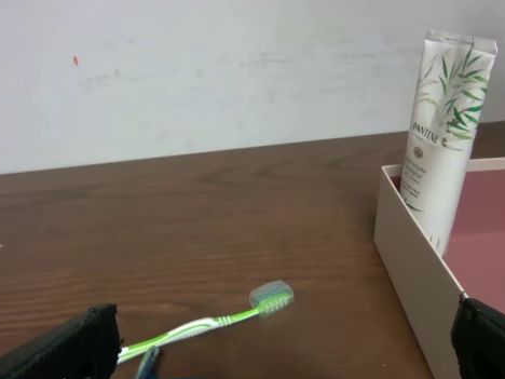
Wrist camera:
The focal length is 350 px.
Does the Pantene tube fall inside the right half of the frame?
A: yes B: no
A

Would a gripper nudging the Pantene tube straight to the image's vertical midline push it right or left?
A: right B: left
B

